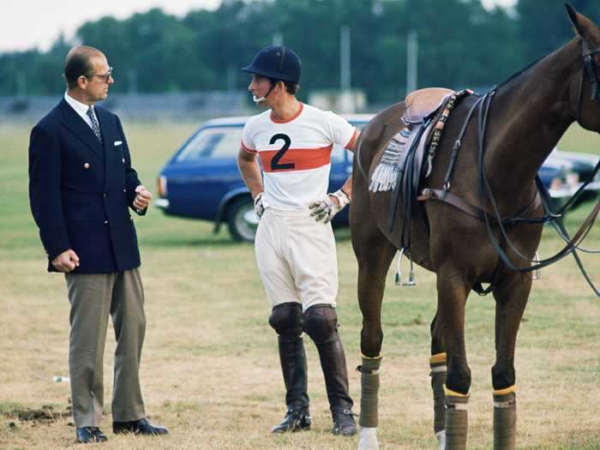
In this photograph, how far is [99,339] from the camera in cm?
1273

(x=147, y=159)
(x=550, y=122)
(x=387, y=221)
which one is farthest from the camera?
(x=147, y=159)

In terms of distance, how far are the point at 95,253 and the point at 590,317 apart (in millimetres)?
8774

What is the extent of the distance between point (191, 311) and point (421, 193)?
11742 millimetres

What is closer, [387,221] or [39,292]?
[387,221]

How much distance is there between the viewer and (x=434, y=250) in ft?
34.5

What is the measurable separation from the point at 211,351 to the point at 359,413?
16.6ft

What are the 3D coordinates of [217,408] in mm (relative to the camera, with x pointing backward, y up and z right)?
(-14391, -1255, -566)

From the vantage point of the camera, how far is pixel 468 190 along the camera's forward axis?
10.3 metres

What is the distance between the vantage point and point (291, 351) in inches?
523

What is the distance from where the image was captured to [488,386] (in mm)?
15227

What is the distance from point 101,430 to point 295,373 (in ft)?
4.17

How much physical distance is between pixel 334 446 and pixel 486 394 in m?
2.69

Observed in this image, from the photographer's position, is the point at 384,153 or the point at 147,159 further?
the point at 147,159

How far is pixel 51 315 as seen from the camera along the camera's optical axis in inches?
868

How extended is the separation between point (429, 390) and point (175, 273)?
13091mm

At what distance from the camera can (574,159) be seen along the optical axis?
34.5 metres

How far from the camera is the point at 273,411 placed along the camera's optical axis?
46.7ft

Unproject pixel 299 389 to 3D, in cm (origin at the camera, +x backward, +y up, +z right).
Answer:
(-1318, -103, 0)

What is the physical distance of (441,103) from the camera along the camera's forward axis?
442 inches

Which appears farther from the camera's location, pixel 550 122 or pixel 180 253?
pixel 180 253

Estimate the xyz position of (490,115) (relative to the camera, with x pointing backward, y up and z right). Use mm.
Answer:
(-10422, 544, 945)

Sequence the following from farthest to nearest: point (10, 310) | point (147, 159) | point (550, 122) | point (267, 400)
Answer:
point (147, 159)
point (10, 310)
point (267, 400)
point (550, 122)
